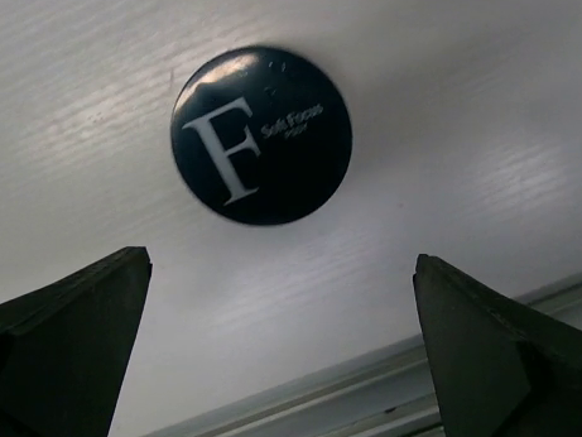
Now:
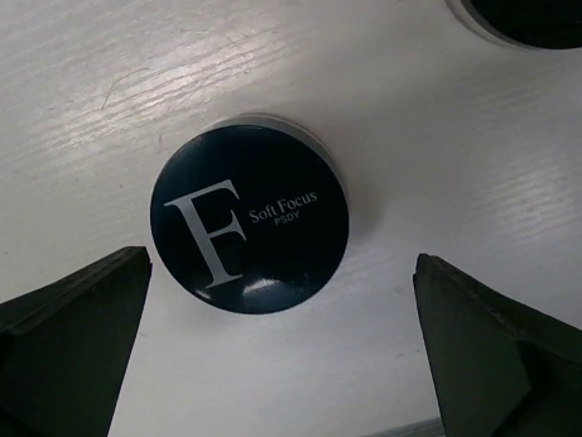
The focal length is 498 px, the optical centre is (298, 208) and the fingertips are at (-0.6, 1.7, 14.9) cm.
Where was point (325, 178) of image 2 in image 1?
[328, 91]
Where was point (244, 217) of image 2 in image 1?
[257, 133]
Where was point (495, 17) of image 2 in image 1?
out of view
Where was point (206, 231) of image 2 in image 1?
[223, 149]
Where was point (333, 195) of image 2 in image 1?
[336, 105]
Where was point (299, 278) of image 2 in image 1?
[310, 188]
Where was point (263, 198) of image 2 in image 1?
[274, 113]
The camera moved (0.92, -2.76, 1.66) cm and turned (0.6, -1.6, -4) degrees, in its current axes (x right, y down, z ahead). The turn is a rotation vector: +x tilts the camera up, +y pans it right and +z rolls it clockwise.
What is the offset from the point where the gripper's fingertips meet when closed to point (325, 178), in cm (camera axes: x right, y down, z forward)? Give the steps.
In image 1: (328, 91)
Lens distortion: small
Without the rotation = (328, 91) rotated by (-0.6, 1.6, 4) degrees = (350, 99)
Parallax in y = 99 - 178 = -79 px
Pixels from centre = 99 - 208 = -109 px
Depth = (focal length * move down - pixels from centre * move ahead) / parallax = (498 * (-2.76) - (-109) * 1.66) / (-79) = (-1374.48 - (-180.94)) / (-79) = -1193.54 / (-79) = 15.1 cm
Right of the camera = (x - centre x) * depth / focal length = (325 - 298) * 15.1 / 498 = 0.8 cm
Down from the camera = (y - centre y) * depth / focal length = (178 - 208) * 15.1 / 498 = -0.9 cm
From the fingertips = (right, down, depth) - fingertips = (0.8, -0.9, 15.1) - (-0.6, 1.7, 14.9) = (1.4, -2.6, 0.2) cm
Between the fingers? no
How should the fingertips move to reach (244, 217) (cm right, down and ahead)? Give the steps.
In image 1: (257, 133)
Lens distortion: small
Without the rotation = (257, 133) rotated by (-0.6, 1.6, 4) degrees = (276, 136)
Parallax in y = 136 - 217 = -81 px
Pixels from centre = 136 - 208 = -72 px
Depth = (focal length * move down - pixels from centre * move ahead) / parallax = (498 * (-2.76) - (-72) * 1.66) / (-81) = (-1374.48 - (-119.52)) / (-81) = -1254.96 / (-81) = 15.5 cm
Right of the camera = (x - centre x) * depth / focal length = (244 - 298) * 15.5 / 498 = -1.7 cm
Down from the camera = (y - centre y) * depth / focal length = (217 - 208) * 15.5 / 498 = 0.3 cm
From the fingertips = (right, down, depth) - fingertips = (-1.7, 0.3, 15.5) - (-0.6, 1.7, 14.9) = (-1.1, -1.4, 0.6) cm
Between the fingers? maybe
